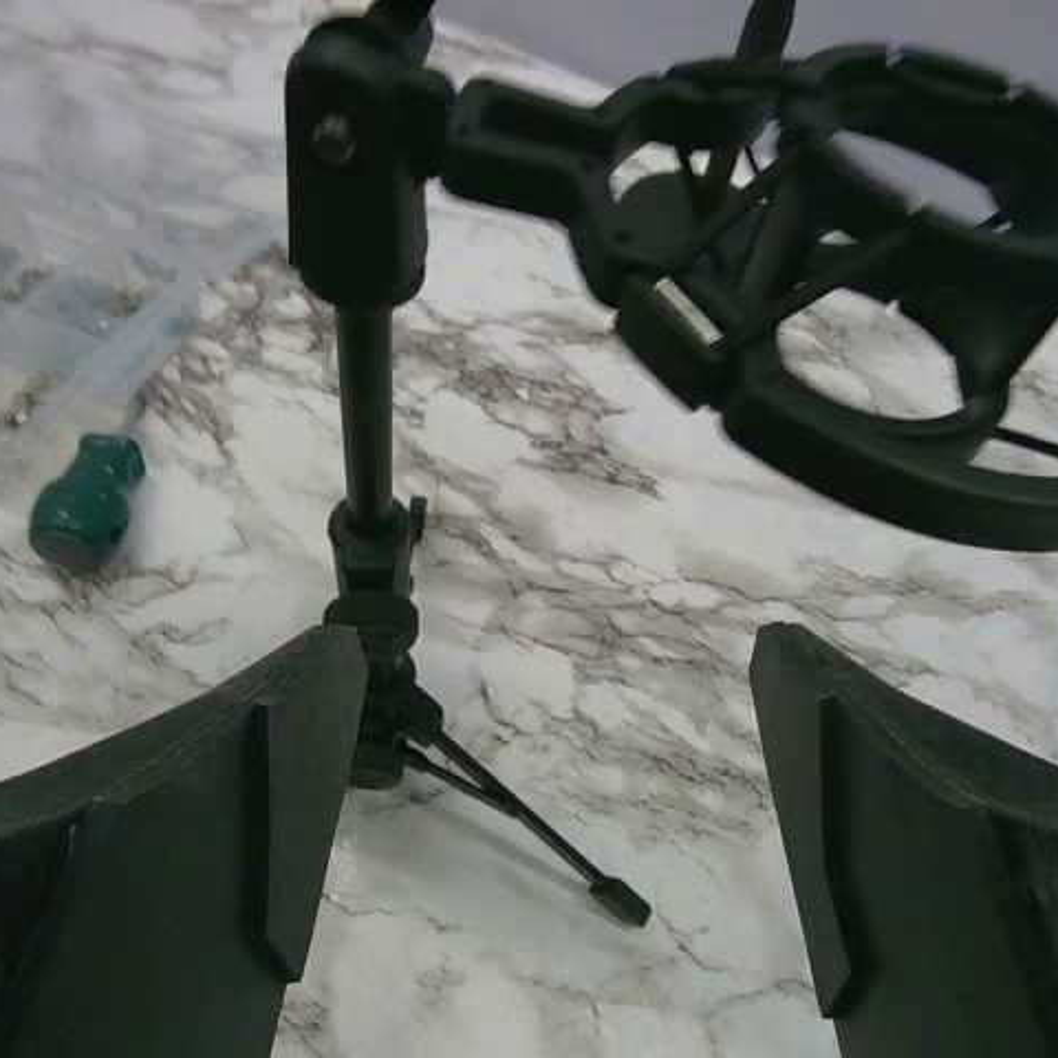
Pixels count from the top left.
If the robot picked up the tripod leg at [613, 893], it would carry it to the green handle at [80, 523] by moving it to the left in the frame.
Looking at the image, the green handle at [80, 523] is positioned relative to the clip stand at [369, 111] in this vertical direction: down.
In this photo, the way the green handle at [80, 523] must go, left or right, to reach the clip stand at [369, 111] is right.
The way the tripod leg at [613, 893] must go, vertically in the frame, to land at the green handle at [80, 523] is up.
